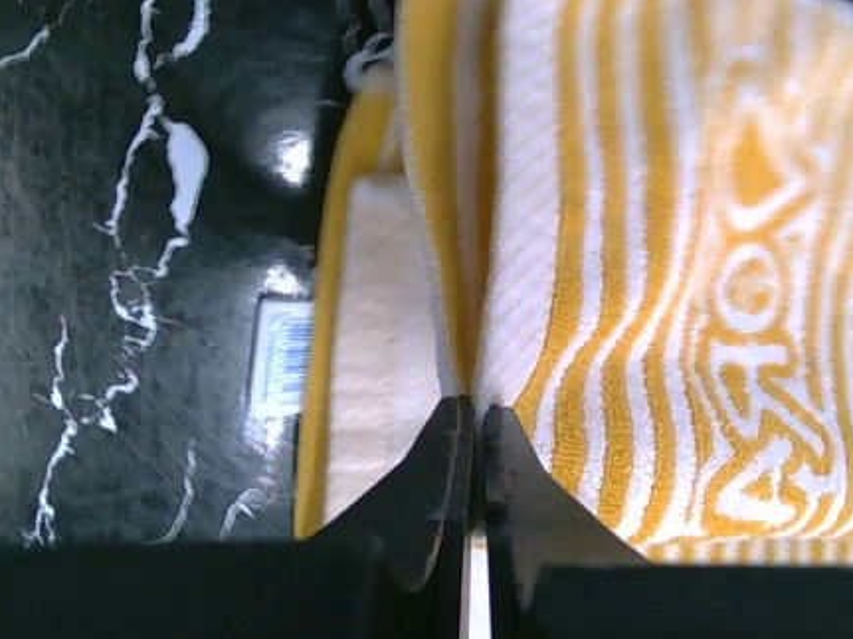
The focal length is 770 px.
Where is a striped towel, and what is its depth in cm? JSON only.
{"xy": [780, 279], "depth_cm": 25.5}
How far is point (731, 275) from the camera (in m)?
0.245
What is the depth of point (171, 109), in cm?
18.7
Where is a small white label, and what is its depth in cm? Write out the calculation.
Position in the image: (284, 323)
Endpoints: (252, 355), (307, 361)
Apparent span = √((307 - 252)² + (361 - 355)²) = 55 px
Real span ≈ 1.5 cm
Depth = focal length · real span / apparent span = 770 · 1.5 / 55 = 21.0 cm
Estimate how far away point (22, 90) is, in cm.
17.3
